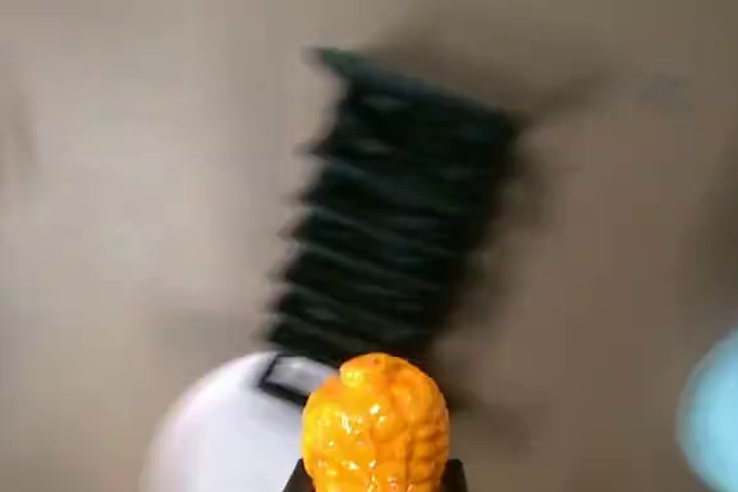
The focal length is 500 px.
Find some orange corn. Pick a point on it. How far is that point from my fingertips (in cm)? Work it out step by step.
Where the fingertips would meet: pixel (382, 481), depth ≈ 15.6 cm
Orange corn: pixel (375, 421), depth ≈ 12.2 cm
Ahead = object depth - fingertip depth = 12.2 - 15.6 = -3.4 cm
Right of the fingertips ≈ 0.0 cm
Down from the fingertips ≈ -2.7 cm
Total distance = √(ahead² + right² + down²) = √((-3.4)² + 0.0² + (-2.7)²) = 4.3 cm
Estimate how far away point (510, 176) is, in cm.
34.4
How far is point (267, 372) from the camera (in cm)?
36.1
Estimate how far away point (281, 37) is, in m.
0.328
